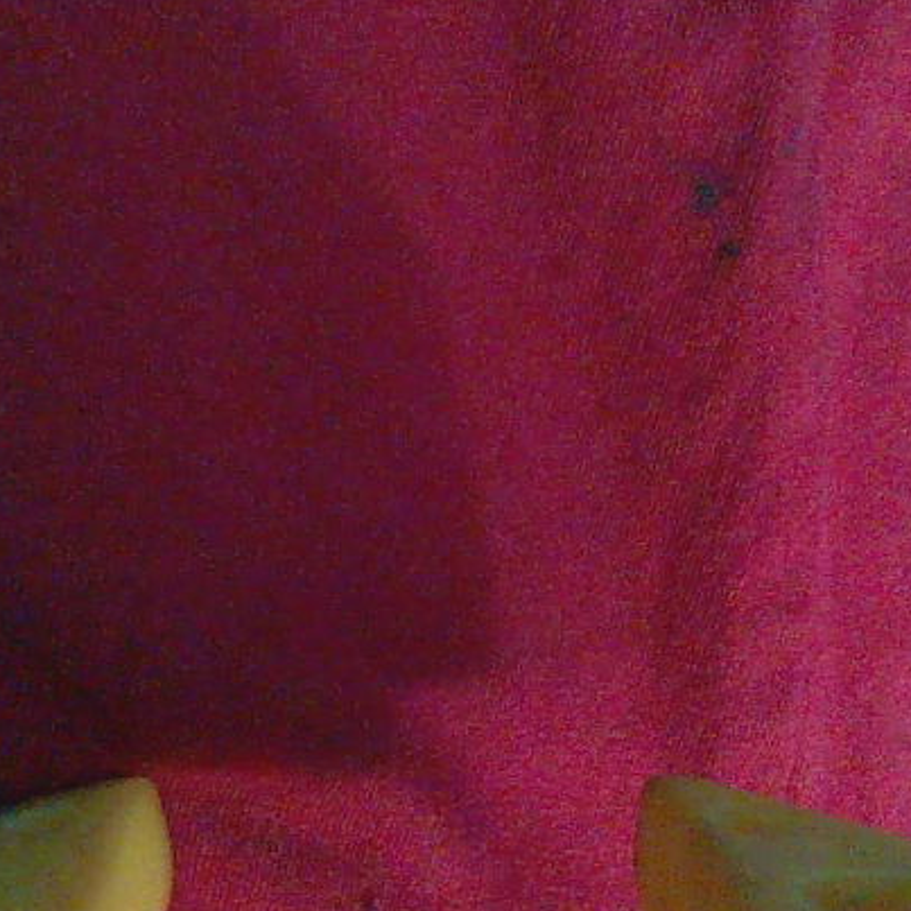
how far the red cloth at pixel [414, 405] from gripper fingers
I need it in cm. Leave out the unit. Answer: 4.6
